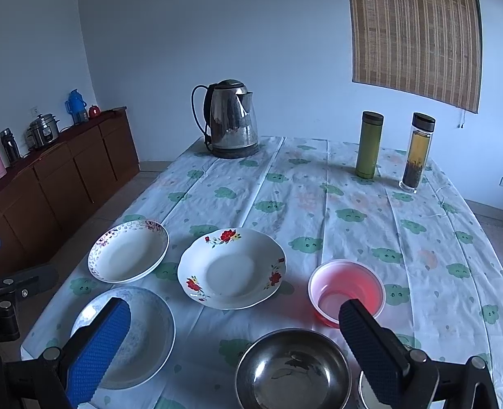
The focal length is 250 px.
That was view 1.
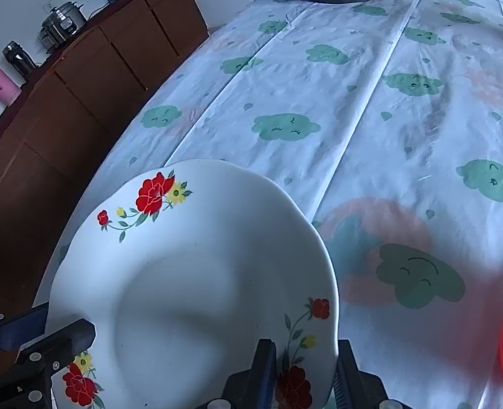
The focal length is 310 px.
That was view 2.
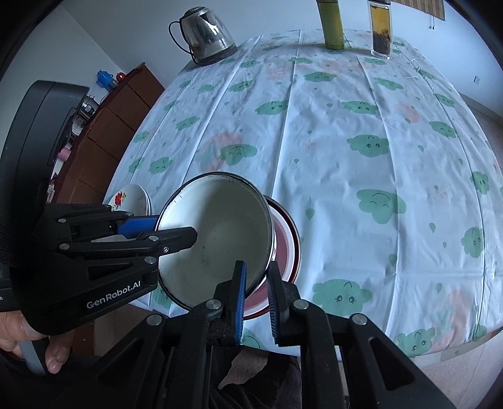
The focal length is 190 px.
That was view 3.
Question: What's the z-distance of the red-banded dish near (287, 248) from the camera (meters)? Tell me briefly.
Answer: Roughly 0.16 metres.

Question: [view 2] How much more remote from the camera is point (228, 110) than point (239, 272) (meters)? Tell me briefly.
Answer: Around 0.20 metres, I think.

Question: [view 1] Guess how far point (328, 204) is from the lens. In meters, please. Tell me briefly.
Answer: Its depth is about 0.57 metres.

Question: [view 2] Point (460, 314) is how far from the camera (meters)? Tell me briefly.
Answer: That's 0.16 metres.

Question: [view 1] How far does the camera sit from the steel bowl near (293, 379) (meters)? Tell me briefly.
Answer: Depth: 0.23 metres.

